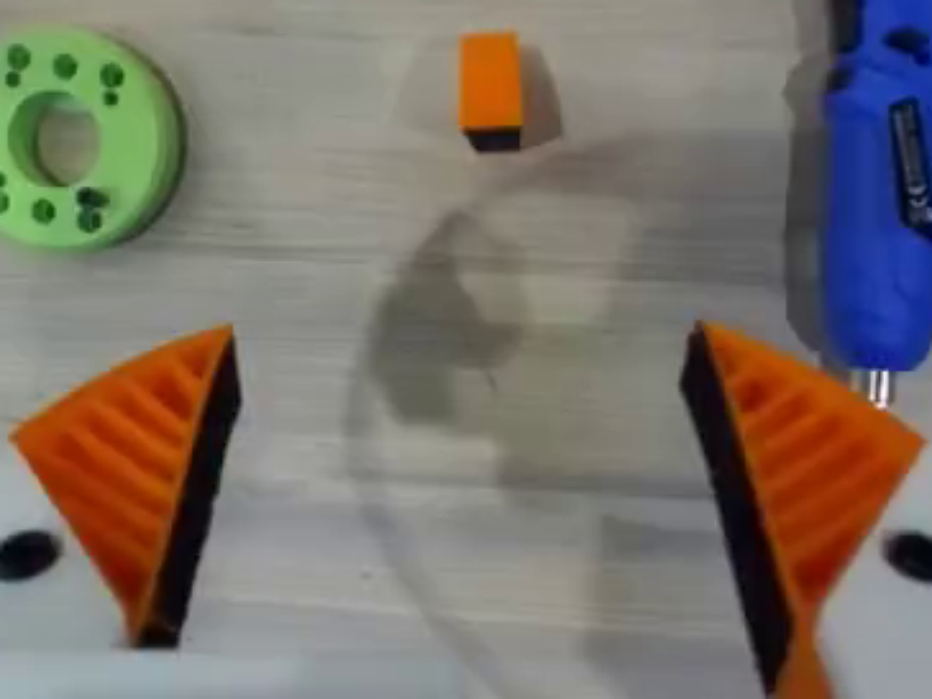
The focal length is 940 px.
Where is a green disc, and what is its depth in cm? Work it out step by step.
Location: (47, 65)
Edge pixels: (66, 29), (66, 249)
Apparent size = 249 - 29 = 220 px
Actual size ≈ 8.6 cm
Distance from the camera = focal length · actual size / apparent size = 940 · 8.6 / 220 = 36.7 cm
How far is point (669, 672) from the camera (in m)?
0.388
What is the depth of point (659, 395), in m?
0.379
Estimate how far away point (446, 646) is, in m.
0.394
